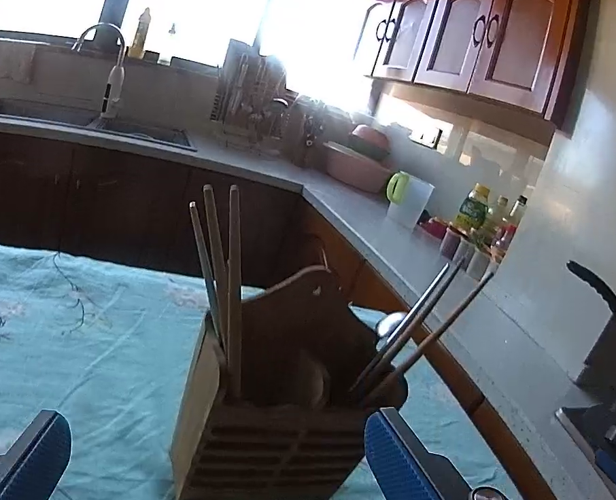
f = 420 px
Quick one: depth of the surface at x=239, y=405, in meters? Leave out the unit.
0.234

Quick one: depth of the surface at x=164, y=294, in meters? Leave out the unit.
0.518

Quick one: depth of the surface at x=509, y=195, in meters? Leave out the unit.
1.232

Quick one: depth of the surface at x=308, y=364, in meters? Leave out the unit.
0.273

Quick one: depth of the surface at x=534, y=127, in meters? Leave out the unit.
1.006

